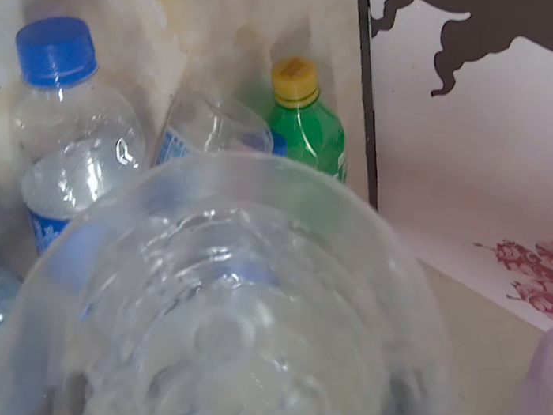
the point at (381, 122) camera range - 607 millimetres
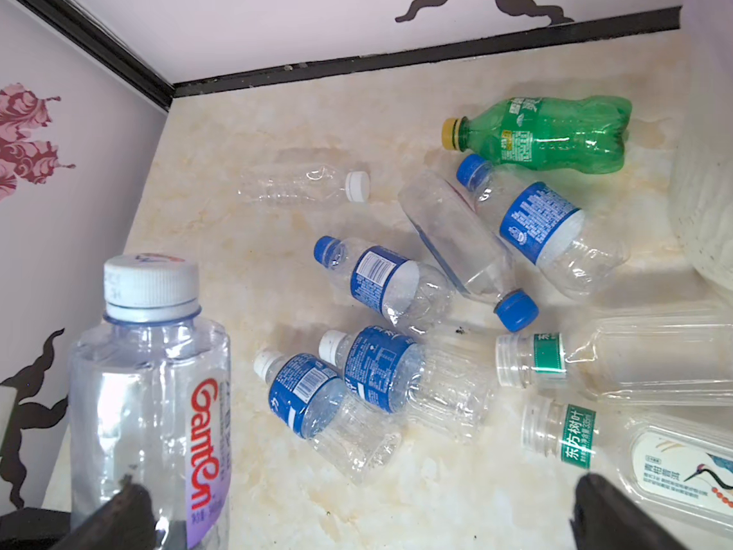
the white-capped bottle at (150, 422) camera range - 152 millimetres
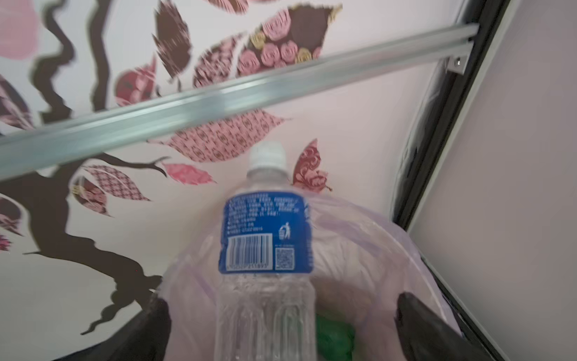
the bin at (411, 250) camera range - 247 millimetres
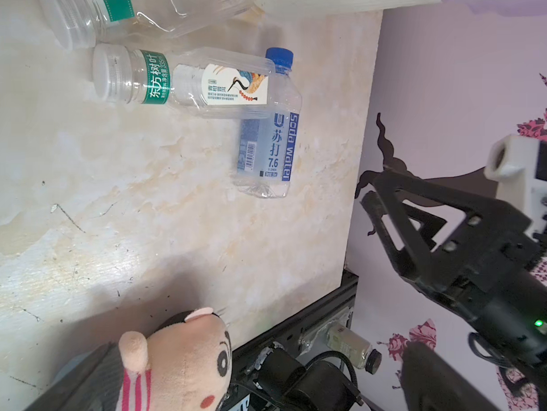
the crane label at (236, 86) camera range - 272 millimetres
